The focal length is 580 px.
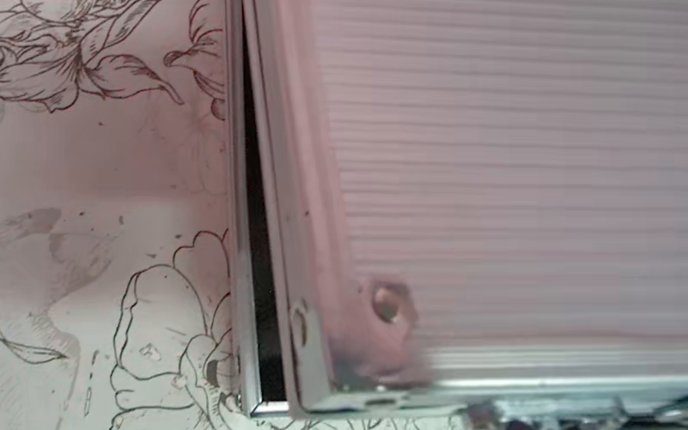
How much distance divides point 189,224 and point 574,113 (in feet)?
0.437

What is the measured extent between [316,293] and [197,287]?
104 mm

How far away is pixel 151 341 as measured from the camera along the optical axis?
0.684ft

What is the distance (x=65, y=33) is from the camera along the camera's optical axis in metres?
0.211

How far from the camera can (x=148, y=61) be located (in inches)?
8.71

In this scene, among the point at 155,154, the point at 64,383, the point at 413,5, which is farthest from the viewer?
the point at 155,154

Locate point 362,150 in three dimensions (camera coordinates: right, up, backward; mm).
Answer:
(3, 14, -136)

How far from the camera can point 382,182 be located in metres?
0.135

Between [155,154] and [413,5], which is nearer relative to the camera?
[413,5]

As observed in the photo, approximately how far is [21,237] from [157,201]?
5.2 centimetres

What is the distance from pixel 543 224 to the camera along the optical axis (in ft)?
0.470

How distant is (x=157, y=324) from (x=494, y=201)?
129 mm

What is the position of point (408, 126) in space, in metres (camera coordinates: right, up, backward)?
(0.014, 0.020, -0.142)

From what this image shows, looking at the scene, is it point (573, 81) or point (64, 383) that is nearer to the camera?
point (573, 81)

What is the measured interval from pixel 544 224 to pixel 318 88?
0.189ft

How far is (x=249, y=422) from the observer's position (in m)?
0.217

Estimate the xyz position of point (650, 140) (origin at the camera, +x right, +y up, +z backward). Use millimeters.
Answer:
(72, 19, -162)

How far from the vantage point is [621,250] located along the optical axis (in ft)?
0.482

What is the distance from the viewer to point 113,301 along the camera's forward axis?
0.206 meters

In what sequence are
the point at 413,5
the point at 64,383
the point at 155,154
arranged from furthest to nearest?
the point at 155,154
the point at 64,383
the point at 413,5

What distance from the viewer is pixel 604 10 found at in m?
0.177

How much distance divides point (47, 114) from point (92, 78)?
0.88 inches
